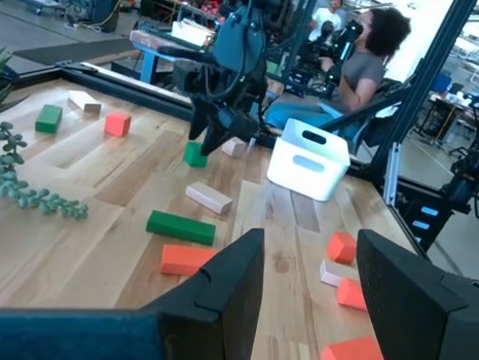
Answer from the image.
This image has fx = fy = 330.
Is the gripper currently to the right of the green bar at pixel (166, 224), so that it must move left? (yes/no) Yes.
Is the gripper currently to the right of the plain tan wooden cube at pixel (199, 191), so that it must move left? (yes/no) Yes.
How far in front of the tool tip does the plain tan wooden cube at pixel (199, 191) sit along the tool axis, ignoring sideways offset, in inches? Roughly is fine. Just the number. 13
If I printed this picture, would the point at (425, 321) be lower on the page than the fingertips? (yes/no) Yes.
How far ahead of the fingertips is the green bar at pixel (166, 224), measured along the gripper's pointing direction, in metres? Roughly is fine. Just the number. 0.24
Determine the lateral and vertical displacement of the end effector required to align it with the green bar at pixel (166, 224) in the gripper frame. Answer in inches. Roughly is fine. left 6, down 4
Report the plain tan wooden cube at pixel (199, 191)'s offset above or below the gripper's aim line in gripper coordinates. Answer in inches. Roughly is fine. down 4
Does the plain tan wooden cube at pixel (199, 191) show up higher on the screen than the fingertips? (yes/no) Yes.
